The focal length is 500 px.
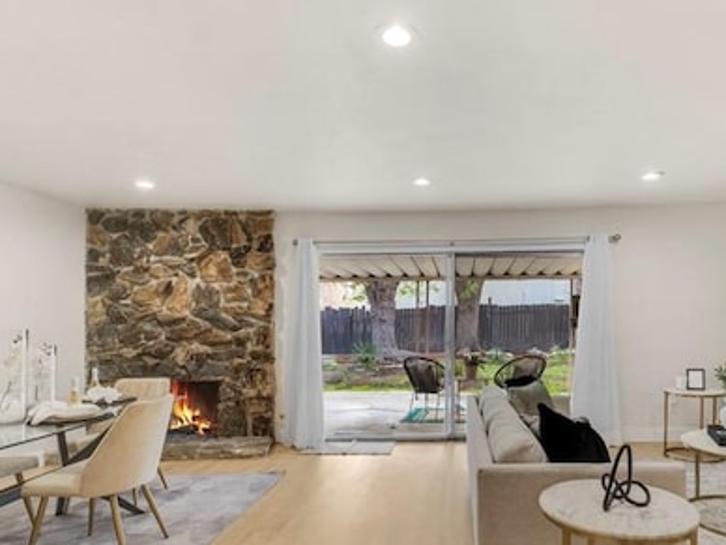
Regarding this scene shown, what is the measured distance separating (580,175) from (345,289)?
307 cm

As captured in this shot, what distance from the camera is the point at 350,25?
7.07 feet

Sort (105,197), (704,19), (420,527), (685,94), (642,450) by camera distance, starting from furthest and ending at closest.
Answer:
(105,197), (642,450), (420,527), (685,94), (704,19)

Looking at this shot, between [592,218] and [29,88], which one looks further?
[592,218]

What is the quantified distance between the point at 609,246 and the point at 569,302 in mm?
780

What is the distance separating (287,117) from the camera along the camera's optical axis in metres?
3.13

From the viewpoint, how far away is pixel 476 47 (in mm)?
2231

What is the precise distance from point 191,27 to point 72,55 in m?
0.66

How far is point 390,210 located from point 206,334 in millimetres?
2369

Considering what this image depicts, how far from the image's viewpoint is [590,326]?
15.9ft

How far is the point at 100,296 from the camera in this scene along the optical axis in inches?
229

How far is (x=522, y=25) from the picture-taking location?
2041 millimetres

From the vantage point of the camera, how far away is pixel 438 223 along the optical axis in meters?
5.45

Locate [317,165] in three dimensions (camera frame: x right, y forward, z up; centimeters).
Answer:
(-31, 405, 80)

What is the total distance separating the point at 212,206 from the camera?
561cm

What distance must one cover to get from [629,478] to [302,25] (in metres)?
2.12

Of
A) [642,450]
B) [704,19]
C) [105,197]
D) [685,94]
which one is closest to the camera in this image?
[704,19]

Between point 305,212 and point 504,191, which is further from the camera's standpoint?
point 305,212

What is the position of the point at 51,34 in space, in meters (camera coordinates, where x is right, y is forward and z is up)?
(-1.23, 2.39, 0.95)

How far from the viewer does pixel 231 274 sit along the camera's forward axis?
5.72m

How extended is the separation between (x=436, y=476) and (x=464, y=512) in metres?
0.82

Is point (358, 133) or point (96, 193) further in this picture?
point (96, 193)

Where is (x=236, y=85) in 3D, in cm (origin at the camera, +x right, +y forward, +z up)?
(-60, 275, 92)
